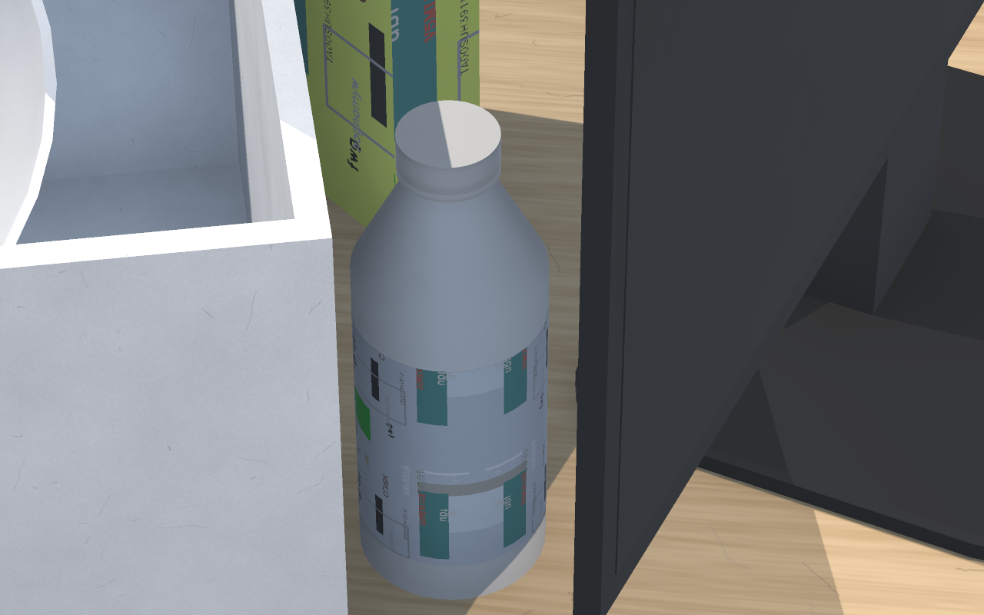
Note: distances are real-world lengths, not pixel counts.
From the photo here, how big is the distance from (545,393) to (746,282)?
10.9 cm

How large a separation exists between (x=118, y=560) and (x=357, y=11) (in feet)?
0.888

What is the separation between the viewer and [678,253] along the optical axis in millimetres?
898

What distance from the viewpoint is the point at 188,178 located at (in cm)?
122.8

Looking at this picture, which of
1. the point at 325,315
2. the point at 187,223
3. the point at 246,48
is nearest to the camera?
the point at 325,315

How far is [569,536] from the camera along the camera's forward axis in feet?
3.625

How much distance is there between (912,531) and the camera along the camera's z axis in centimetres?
110.0

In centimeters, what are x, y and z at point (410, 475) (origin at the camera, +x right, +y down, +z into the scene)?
(-2.4, 5.0, 105.2)

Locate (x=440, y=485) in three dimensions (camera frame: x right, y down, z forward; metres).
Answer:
(-0.015, 0.053, 1.052)

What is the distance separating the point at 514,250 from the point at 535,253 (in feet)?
0.038

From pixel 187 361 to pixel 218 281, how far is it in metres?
0.028

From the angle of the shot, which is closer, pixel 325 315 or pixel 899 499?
pixel 325 315

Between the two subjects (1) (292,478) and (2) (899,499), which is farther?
(2) (899,499)

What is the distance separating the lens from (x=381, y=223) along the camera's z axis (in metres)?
1.015

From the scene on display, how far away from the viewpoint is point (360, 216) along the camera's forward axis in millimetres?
1212

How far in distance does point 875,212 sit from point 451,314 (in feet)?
0.622

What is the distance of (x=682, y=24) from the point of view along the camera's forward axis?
2.769ft

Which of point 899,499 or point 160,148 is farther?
point 160,148

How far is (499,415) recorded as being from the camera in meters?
1.037

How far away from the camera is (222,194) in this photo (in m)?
1.222

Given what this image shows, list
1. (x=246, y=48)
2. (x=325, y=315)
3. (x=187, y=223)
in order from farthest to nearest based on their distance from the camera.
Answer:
(x=187, y=223), (x=246, y=48), (x=325, y=315)

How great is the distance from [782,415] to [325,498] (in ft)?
0.780

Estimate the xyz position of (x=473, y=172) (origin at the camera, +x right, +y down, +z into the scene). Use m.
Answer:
(-0.005, -0.038, 0.990)
